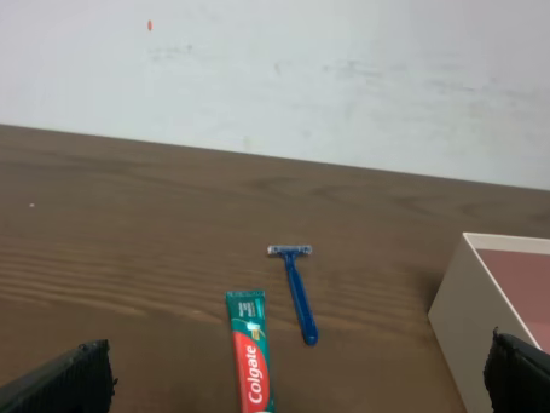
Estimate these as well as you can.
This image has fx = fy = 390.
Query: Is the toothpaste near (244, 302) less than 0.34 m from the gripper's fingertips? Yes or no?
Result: Yes
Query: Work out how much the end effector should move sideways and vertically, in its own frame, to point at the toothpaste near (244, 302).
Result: Left by 0.039 m, down by 0.133 m
